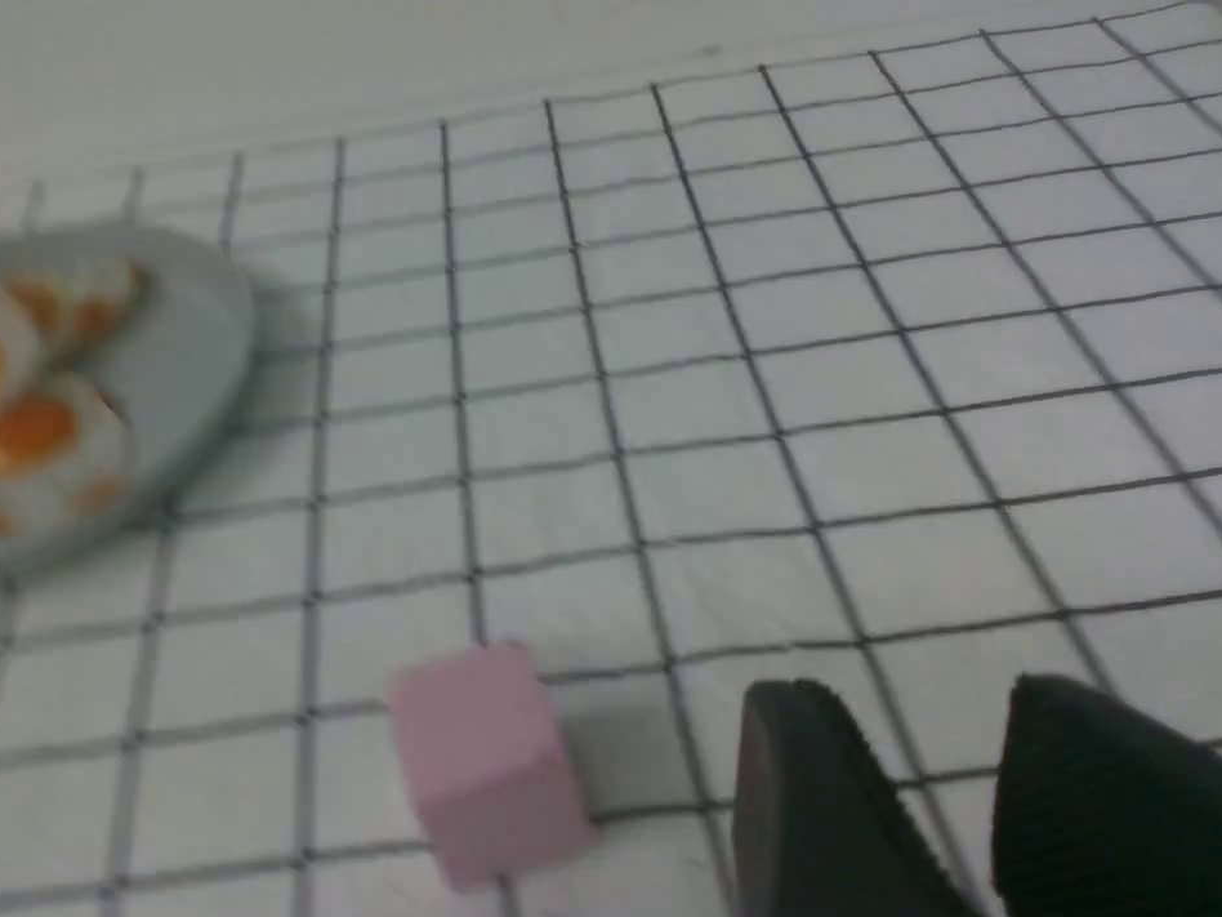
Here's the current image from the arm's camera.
> 0.07 meters wide hole, the pink block near (490, 761) pass or not
Yes
> How long is the pink block near (490, 761) in reality?
around 0.052 meters
